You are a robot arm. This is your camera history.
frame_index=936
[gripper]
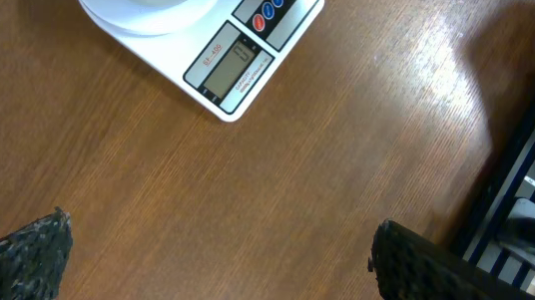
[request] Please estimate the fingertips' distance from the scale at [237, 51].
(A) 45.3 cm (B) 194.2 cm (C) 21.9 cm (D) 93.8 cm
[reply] C
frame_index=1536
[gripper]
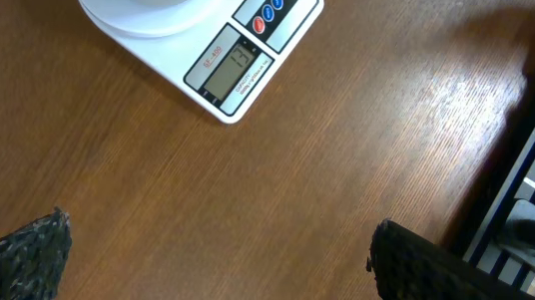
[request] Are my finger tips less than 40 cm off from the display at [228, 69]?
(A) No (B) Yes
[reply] B
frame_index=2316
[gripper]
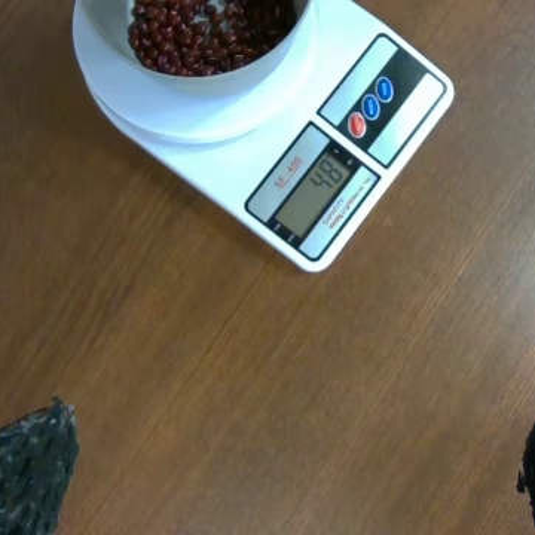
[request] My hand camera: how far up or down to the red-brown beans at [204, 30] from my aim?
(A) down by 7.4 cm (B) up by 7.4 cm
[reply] B
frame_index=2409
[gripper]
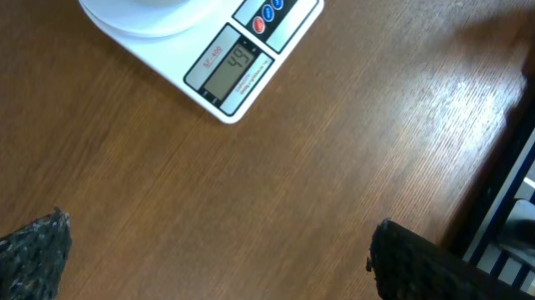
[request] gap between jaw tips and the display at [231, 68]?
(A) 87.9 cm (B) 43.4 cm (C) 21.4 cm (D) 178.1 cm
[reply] C
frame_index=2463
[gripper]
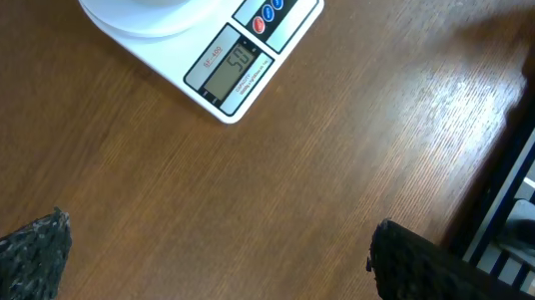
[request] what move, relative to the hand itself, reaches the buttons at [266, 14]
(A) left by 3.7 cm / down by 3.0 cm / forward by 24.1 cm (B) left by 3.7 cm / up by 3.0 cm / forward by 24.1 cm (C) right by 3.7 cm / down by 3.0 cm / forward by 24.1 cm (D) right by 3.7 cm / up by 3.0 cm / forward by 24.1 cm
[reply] D
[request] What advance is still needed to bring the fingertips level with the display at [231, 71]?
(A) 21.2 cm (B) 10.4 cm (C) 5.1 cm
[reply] A
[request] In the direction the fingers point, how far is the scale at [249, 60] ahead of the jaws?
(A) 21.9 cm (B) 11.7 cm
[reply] A
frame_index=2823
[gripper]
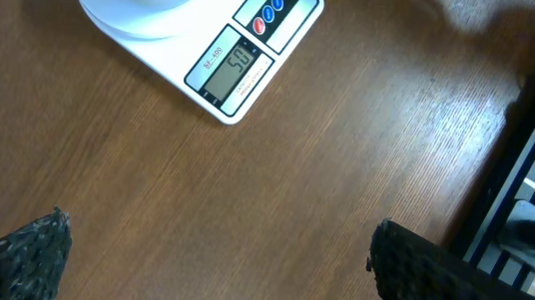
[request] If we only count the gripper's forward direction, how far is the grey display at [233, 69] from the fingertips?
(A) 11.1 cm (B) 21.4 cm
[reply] B
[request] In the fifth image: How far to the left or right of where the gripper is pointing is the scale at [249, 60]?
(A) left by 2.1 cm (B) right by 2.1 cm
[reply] B
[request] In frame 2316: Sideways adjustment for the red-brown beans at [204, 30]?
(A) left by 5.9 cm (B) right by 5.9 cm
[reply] A
